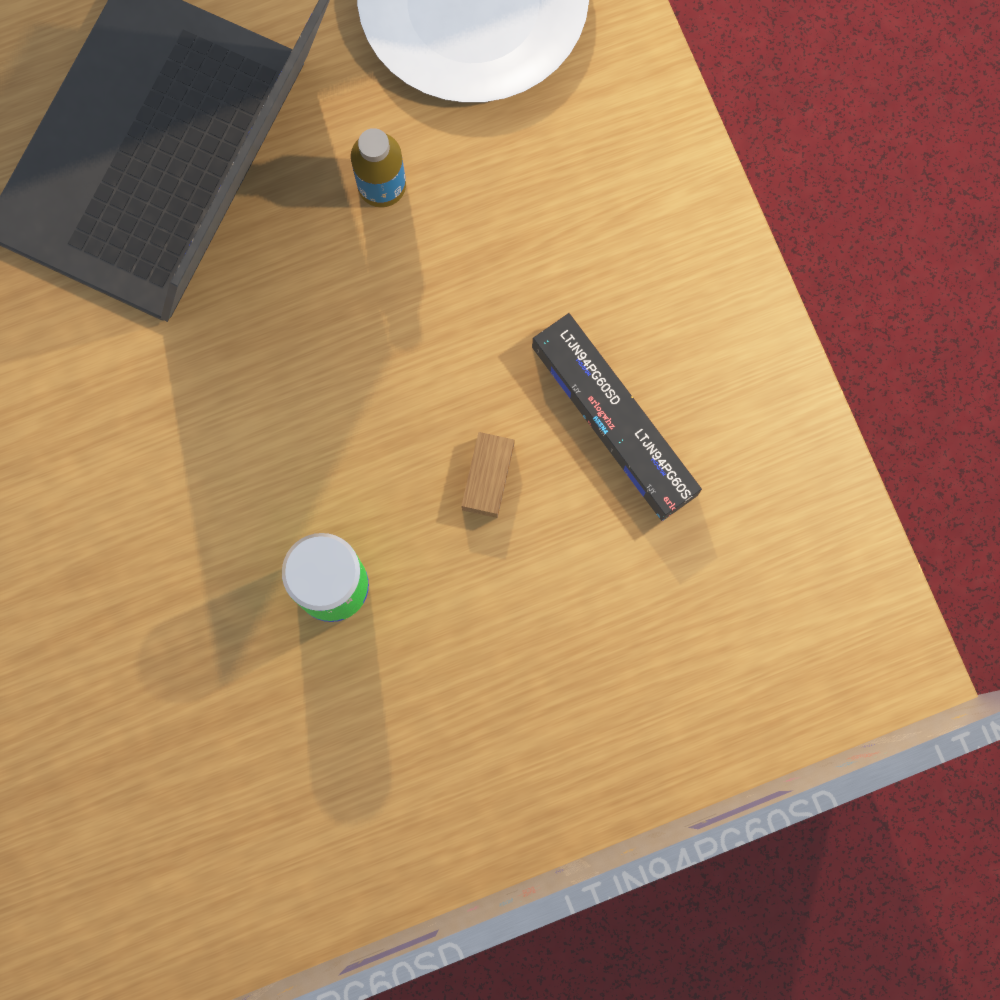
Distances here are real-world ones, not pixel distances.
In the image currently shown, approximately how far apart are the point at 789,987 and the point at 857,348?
3.024 feet

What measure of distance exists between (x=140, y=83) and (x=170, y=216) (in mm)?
153

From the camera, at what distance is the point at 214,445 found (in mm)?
1687

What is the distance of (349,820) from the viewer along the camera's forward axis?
161.9 centimetres

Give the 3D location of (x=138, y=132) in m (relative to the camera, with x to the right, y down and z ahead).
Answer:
(-0.380, -0.387, 1.733)

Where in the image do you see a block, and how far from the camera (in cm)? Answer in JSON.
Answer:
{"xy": [488, 474], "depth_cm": 165.4}

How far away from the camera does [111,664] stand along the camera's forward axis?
164.7 cm

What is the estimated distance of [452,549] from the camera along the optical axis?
166.7 centimetres

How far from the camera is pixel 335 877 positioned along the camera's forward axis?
161.0cm

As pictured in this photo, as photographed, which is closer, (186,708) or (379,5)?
(186,708)

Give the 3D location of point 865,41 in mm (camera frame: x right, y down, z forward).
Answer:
(560, -703, 2525)

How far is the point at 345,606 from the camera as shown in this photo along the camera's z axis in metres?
1.576

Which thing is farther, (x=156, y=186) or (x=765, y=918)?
(x=765, y=918)

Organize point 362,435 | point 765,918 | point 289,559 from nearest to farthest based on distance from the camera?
point 289,559
point 362,435
point 765,918

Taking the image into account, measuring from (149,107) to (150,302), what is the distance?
0.702 feet

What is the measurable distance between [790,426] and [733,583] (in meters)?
0.174

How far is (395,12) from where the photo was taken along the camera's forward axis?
176.1 centimetres

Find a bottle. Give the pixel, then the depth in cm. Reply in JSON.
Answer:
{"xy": [378, 168], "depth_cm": 164.4}

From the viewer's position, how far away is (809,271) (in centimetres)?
246.0
